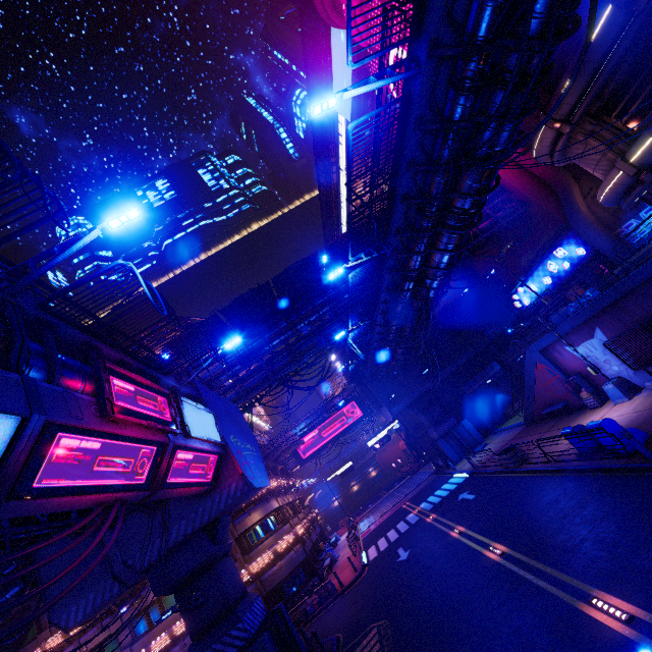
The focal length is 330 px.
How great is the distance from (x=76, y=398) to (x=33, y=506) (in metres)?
2.15

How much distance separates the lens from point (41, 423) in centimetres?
611

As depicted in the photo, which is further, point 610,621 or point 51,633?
point 51,633

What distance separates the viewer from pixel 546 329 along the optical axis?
28.2 m

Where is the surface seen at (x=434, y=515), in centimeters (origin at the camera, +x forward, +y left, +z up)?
(2294, -763, -1337)

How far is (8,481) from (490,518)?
18.3 metres

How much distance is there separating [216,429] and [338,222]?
196ft

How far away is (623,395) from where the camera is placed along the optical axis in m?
16.4

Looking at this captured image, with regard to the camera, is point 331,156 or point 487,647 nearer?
point 487,647

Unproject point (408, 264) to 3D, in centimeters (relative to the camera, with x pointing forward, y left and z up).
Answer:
(1730, -435, 327)

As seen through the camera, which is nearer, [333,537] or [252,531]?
[252,531]

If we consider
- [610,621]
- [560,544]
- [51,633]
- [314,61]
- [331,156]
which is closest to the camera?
[610,621]

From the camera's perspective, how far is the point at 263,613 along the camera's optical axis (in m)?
15.1

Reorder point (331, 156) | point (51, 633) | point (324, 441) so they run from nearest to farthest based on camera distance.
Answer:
point (51, 633), point (331, 156), point (324, 441)

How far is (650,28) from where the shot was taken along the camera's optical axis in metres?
13.6

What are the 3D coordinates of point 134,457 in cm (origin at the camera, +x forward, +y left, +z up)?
(899, 527, -364)

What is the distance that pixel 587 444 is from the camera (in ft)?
45.9

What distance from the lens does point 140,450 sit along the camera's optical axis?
9.16 metres

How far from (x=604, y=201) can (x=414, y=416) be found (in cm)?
4150

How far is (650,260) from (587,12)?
12.2 metres

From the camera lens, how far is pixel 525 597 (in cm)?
942

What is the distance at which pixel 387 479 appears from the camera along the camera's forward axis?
70938 mm

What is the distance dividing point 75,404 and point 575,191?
3596cm
